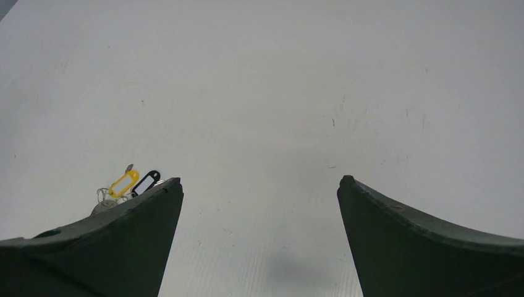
1. how far is the tag near [123, 183] in front of gripper along the direction its pointing
Tell me briefly.
About 133 mm, forward only.
2. how much to nudge the hand left or right for the tag near [123, 183]
Tell me briefly.
Looks like 205 mm left.
